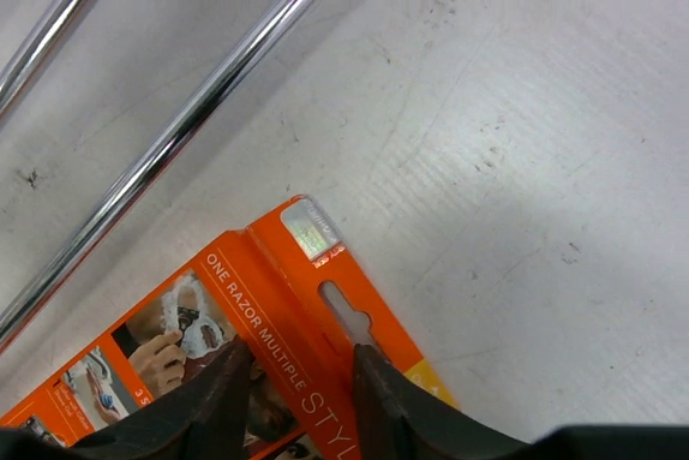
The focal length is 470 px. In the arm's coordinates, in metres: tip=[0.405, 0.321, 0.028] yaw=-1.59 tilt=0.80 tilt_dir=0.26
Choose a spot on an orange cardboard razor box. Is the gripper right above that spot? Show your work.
Orange cardboard razor box: at (271, 282)
Where the gripper would land: (303, 337)
Gap right in the image ≈ -0.011 m
Gap up in the image ≈ 0.018 m
Image right, in the arm's axes = (cos(yaw), sin(yaw)) = (cos(-1.59), sin(-1.59)) = (-0.019, -1.000)
Image up, in the arm's axes = (-sin(yaw), cos(yaw)) = (1.000, -0.019)
Move = gap right × image right + gap up × image up = -0.011 × (-0.019, -1.000) + 0.018 × (1.000, -0.019) = (0.018, 0.011) m
Goal = tip + move = (0.405, 0.321) + (0.018, 0.011) = (0.423, 0.332) m
Distance to move = √(0.018² + 0.011²) = 0.021 m
Lined up (within 0.02 m)? 0.021 ≥ 0.02, so no
